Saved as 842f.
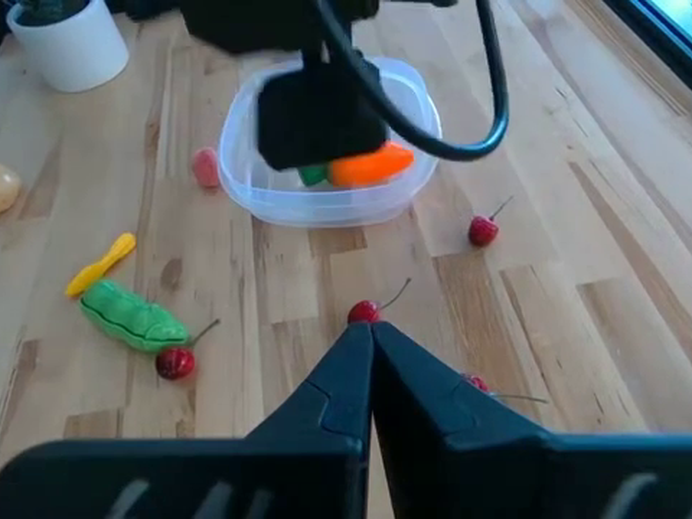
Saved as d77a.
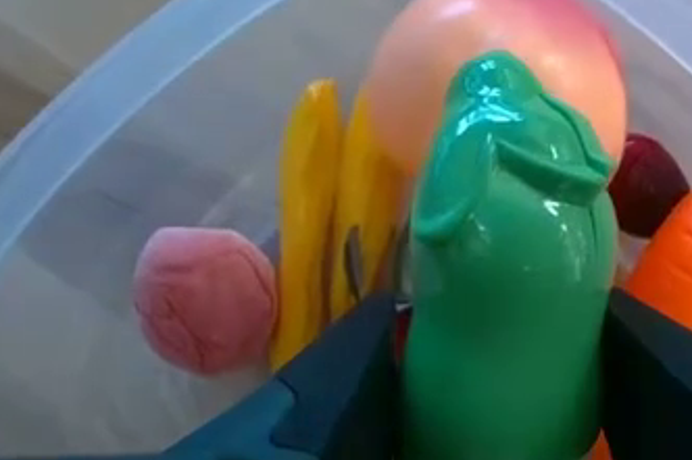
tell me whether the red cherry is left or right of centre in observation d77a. Right.
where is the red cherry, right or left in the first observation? Left.
